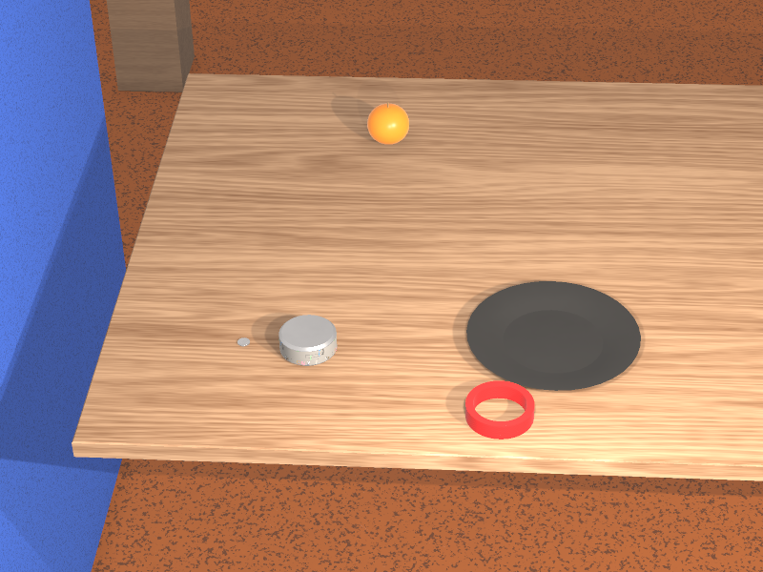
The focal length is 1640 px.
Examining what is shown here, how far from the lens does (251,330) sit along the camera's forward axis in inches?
97.70

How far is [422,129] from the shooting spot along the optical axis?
9.610 ft

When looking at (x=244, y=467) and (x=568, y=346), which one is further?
(x=244, y=467)

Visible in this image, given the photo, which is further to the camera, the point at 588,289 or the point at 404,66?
the point at 404,66

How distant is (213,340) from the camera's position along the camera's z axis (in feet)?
8.08

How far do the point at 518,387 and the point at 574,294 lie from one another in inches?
9.85

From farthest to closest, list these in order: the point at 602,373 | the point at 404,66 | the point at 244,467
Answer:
the point at 404,66
the point at 244,467
the point at 602,373

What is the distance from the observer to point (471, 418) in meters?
2.29

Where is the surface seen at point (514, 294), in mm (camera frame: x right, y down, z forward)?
(204, 12, 2519)

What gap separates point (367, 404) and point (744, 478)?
0.53 meters

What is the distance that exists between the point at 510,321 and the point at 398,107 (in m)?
0.56

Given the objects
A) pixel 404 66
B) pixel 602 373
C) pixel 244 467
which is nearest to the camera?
pixel 602 373

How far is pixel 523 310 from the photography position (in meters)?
2.50

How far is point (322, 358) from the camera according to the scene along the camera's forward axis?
2.41 metres

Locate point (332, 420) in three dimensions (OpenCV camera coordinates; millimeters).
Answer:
(-69, 190, 2317)

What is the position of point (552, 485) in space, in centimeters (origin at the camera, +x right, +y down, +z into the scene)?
(34.8, 40.6, 334.1)

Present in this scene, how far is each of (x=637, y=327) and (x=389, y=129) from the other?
0.64 m

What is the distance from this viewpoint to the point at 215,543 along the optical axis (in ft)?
10.58

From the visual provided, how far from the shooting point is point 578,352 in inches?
95.40

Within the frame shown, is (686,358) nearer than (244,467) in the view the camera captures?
Yes

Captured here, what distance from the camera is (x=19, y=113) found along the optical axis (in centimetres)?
259.8

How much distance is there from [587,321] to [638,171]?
43.5 cm

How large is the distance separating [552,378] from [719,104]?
85.3 centimetres
